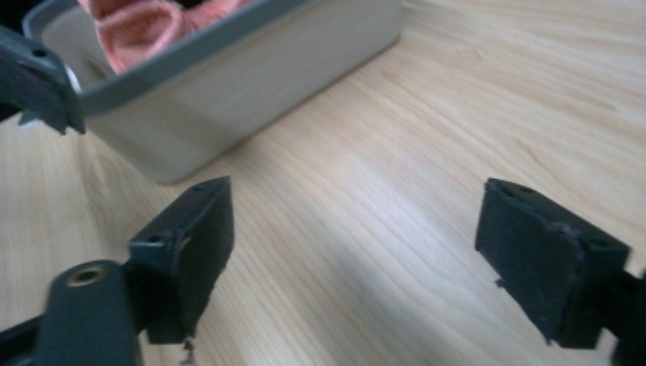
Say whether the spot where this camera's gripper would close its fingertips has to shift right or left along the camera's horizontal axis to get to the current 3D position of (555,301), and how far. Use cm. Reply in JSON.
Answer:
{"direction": "right", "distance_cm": 4.1}

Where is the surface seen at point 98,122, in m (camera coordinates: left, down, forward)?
(0.123, -0.034, 0.180)

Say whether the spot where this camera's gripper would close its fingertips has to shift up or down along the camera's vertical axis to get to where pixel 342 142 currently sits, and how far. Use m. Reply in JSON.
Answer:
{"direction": "up", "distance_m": 0.037}

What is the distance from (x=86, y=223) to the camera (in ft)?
0.770

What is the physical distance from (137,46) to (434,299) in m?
0.233

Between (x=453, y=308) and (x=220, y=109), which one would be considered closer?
(x=453, y=308)

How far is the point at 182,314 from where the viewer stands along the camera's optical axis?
6.7 cm

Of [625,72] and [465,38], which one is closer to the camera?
[625,72]

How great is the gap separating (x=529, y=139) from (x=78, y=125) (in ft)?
0.735

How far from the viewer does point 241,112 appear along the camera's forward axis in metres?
0.231

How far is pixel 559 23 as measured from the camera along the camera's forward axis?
257mm

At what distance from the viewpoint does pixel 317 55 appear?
0.788 ft

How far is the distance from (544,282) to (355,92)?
20.9 cm

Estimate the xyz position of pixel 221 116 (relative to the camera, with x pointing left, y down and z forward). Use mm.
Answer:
(67, -45, 223)

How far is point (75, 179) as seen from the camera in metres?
0.266

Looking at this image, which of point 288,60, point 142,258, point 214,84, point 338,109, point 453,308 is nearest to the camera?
point 142,258

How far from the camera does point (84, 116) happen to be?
0.173 metres

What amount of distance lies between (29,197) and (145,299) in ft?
0.930

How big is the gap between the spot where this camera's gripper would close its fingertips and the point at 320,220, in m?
0.086

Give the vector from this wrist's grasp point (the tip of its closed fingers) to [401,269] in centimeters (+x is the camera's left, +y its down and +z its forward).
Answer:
(-3.2, 3.6, 5.7)

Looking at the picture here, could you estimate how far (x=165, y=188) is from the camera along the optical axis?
23.9 cm

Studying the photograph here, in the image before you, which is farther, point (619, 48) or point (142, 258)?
point (619, 48)

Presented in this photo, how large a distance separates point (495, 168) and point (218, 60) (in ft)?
0.575

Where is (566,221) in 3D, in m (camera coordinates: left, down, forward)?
(-0.052, 0.008, 0.070)

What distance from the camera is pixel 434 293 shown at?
15.9 centimetres

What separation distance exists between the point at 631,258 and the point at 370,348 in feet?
0.414

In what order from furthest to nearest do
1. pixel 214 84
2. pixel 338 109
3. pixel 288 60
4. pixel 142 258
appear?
1. pixel 338 109
2. pixel 288 60
3. pixel 214 84
4. pixel 142 258
